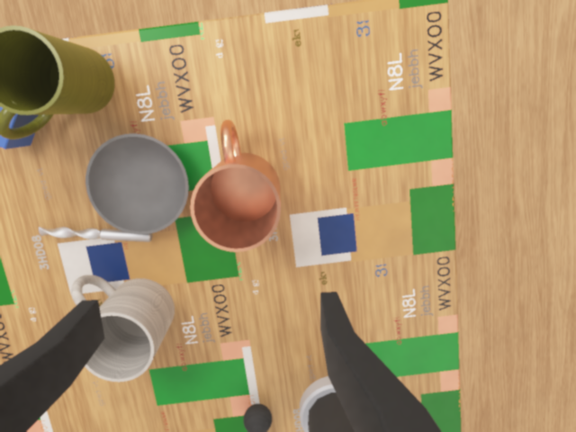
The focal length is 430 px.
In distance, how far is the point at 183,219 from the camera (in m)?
0.48

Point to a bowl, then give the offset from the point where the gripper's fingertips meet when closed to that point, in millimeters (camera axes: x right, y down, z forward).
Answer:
(137,184), offset (-135, -70, 311)

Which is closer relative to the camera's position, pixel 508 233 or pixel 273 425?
pixel 273 425

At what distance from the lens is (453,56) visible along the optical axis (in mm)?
1080

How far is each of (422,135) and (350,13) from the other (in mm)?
146

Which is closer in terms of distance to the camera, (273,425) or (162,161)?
(162,161)

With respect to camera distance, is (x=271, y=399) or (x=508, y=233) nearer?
(x=271, y=399)

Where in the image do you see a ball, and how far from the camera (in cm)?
[257, 418], 50.6 cm

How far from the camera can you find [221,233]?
414 millimetres

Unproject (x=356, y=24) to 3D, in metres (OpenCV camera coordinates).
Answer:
(0.069, -0.192, 0.435)

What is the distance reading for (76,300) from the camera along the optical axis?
1.377 ft

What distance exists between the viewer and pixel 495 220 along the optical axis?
1.19 metres

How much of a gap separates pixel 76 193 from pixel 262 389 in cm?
31.5

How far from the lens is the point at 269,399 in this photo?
1.758 feet

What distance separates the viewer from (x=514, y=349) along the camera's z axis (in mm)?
1282

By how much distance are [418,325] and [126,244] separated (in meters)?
0.35

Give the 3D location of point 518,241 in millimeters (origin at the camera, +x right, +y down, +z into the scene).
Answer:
(642, 71, 1201)

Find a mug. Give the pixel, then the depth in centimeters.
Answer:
(237,198), 47.0 centimeters

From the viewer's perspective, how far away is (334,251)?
0.49 m

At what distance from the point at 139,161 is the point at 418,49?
1.025ft
